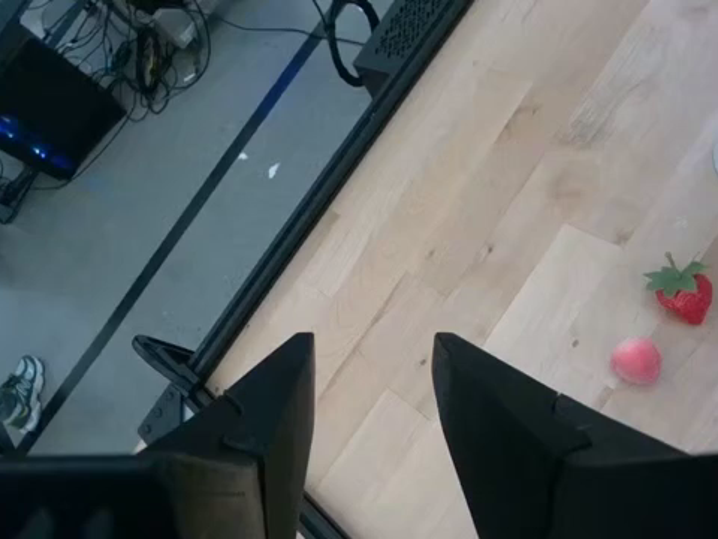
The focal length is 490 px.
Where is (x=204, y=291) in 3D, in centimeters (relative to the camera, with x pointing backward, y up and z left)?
(-165.2, -7.5, 53.8)

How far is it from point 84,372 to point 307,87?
4.395ft

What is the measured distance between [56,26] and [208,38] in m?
0.861

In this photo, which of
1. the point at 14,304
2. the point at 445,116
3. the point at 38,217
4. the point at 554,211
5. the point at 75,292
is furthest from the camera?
the point at 38,217

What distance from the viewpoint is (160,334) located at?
1.665 meters

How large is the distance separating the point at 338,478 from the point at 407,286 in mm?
175

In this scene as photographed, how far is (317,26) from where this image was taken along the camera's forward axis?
6.029 ft

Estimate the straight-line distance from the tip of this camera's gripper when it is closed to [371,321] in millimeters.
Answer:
335

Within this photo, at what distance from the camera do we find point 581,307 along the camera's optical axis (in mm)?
381

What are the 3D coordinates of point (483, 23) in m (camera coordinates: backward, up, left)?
(-0.508, 0.254, -0.128)

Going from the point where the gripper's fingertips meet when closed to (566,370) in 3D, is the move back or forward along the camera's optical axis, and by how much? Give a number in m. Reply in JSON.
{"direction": "forward", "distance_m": 0.260}

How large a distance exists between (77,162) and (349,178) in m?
2.137

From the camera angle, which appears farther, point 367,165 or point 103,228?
point 103,228

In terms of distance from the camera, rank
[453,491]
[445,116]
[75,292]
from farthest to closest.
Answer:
[75,292], [445,116], [453,491]

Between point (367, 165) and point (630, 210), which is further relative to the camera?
point (367, 165)

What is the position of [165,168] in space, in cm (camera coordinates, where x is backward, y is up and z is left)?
(-194.5, 41.4, 79.6)

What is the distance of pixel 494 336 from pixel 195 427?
1.188 feet

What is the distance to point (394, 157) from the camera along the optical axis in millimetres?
494

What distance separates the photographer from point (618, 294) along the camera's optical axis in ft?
1.227

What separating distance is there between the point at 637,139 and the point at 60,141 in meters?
2.320

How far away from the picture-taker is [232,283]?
1607 mm

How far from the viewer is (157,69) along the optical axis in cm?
208.2

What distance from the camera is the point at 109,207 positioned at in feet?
6.580

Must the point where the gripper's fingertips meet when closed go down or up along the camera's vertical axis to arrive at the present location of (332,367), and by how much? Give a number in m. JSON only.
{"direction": "down", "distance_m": 0.070}

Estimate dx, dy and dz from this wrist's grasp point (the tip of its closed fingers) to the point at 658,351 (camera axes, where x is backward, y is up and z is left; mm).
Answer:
(-242, -38, -208)

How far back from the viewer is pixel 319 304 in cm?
47.0
